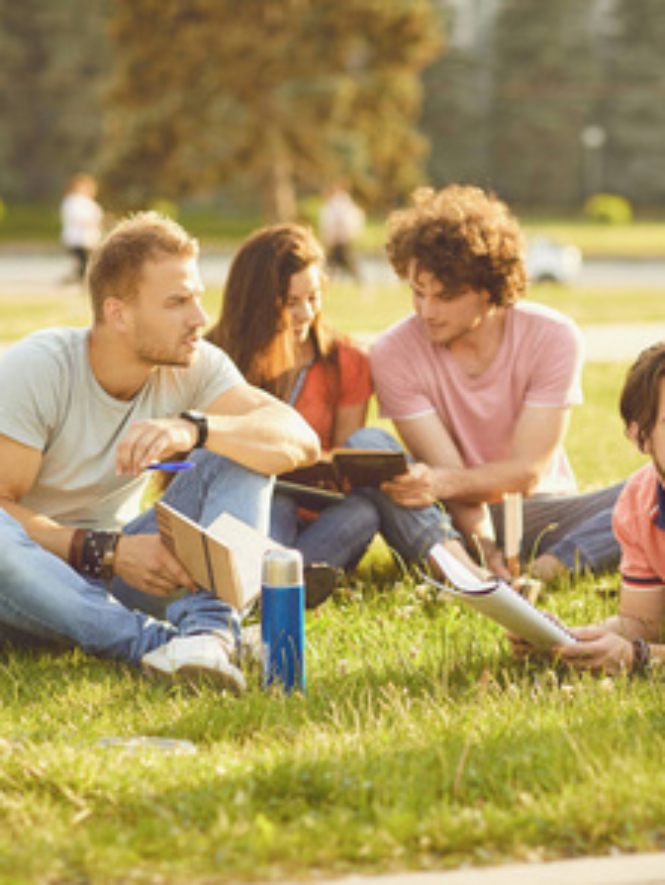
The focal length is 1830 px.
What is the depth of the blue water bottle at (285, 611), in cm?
482.4
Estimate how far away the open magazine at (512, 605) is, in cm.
478.9
